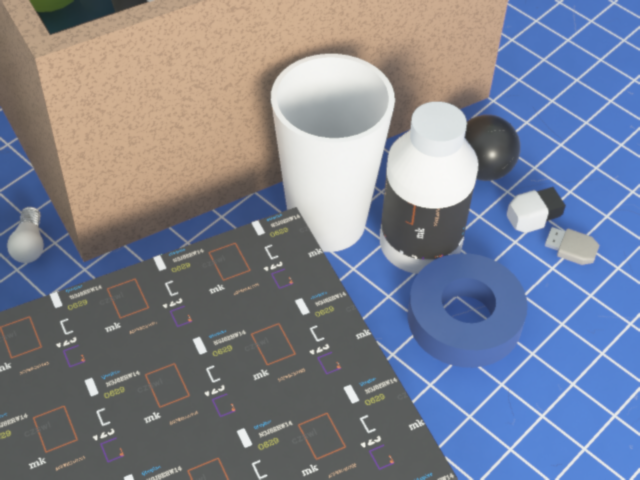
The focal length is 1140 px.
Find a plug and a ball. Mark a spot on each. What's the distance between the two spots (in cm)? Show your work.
Plug: pixel (573, 245), depth ≈ 70.7 cm
Ball: pixel (493, 145), depth ≈ 71.4 cm
Difference across the image ≈ 7.9 cm
Depth difference = 71.4 - 70.7 = 0.7 cm
Distance = √(difference across the image² + depth difference²) = √(7.9² + 0.7²) = 7.9 cm
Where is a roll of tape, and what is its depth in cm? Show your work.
Position in the image: (457, 334)
Edges: (409, 301), (524, 320)
Apparent size = √((524 - 409)² + (320 - 301)²) = 117 px
True size ≈ 6.7 cm
Distance = focal length · true size / apparent size = 1140 · 6.7 / 117 = 65.3 cm
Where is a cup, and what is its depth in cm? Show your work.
Position in the image: (331, 165)
Edges: (304, 218), (343, 55)
Apparent size = √((343 - 304)² + (218 - 55)²) = 168 px
True size ≈ 9.9 cm
Distance = focal length · true size / apparent size = 1140 · 9.9 / 168 = 67.2 cm
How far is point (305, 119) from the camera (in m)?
0.68
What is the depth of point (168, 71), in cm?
61.7
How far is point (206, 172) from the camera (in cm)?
69.6
